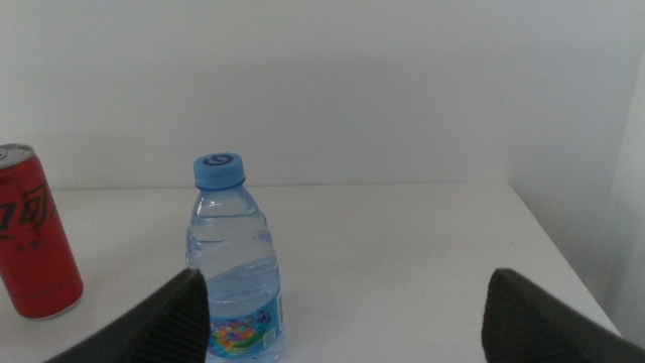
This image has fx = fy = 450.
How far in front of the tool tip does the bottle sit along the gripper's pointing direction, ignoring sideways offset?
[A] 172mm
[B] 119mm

[A] 172mm

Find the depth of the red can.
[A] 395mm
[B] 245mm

[A] 395mm

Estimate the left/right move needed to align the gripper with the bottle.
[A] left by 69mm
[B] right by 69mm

[A] left by 69mm

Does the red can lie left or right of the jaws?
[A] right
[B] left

[B] left

